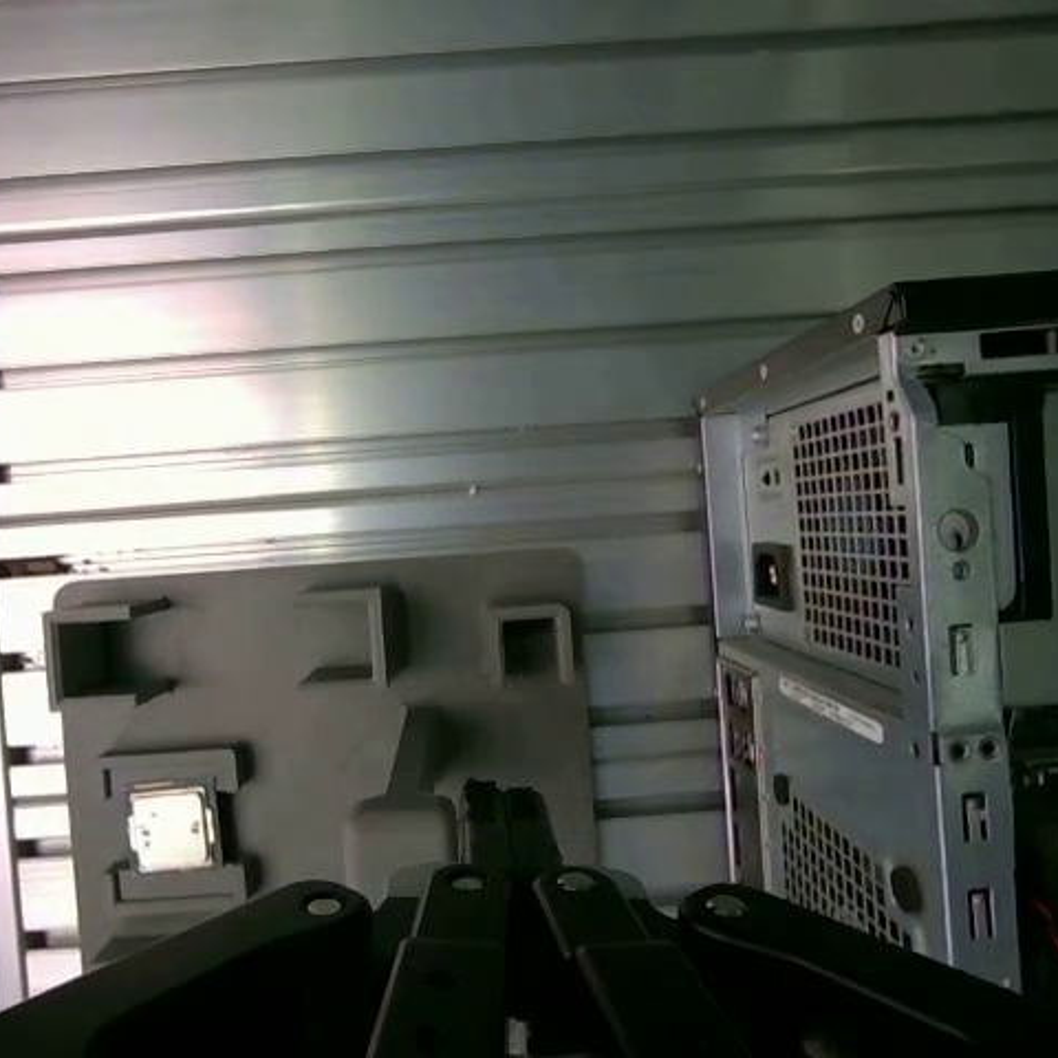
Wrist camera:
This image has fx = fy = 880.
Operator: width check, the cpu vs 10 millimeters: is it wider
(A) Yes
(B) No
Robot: (A) Yes
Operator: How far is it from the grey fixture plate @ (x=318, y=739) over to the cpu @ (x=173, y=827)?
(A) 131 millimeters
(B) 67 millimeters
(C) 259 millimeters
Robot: (B) 67 millimeters
